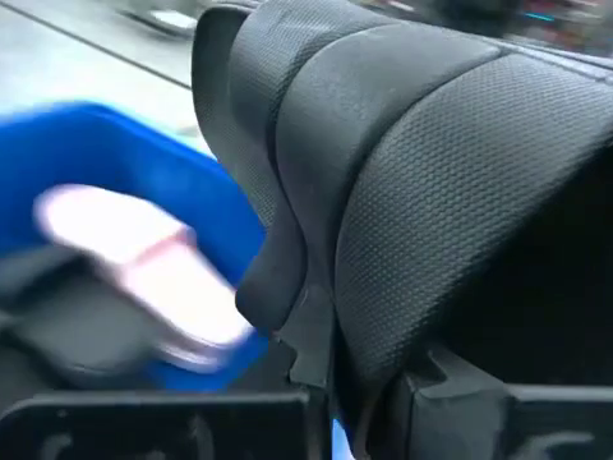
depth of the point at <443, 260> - 7.0 cm.
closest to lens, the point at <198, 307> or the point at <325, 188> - The point at <325, 188>.
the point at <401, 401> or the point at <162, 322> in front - The point at <401, 401>.
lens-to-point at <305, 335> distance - 7.7 cm.
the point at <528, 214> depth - 6.7 cm.
